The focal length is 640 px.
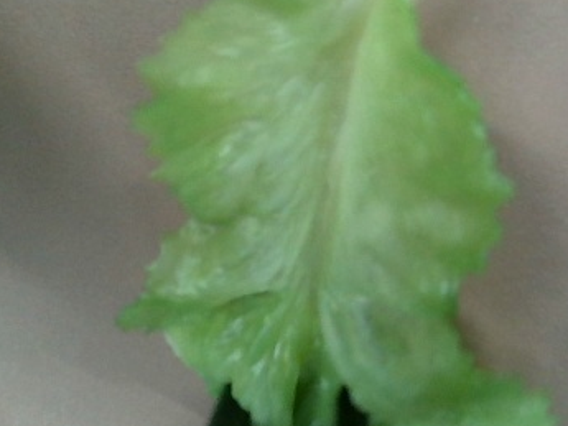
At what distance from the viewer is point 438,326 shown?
5.01 inches

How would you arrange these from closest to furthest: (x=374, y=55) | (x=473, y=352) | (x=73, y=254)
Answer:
1. (x=374, y=55)
2. (x=473, y=352)
3. (x=73, y=254)

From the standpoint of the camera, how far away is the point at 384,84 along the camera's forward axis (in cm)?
11.9

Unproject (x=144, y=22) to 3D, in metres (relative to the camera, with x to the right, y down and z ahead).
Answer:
(-0.031, -0.043, 0.144)

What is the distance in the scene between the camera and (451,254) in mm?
123

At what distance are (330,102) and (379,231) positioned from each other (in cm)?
2.6

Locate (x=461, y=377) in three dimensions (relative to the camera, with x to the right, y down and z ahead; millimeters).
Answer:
(37, 34, 131)

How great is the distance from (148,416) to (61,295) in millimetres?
40

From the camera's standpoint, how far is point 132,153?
15.5 cm

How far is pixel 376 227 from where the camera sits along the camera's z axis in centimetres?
12.3

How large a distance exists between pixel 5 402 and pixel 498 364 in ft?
0.450

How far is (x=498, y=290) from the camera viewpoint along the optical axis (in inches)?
5.58

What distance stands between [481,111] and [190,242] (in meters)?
0.066

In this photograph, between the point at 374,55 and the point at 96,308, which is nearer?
the point at 374,55

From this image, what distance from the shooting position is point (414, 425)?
0.130m

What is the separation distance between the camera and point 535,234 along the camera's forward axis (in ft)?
0.445

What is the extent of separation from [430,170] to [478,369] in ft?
0.172

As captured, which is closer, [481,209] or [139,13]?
[481,209]

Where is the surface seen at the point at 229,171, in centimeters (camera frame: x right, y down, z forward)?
(-1.0, -0.8, 12.5)

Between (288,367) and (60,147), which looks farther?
(60,147)

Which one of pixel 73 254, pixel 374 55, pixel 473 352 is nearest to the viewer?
pixel 374 55

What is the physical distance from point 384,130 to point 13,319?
118mm

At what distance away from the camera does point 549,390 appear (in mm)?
146
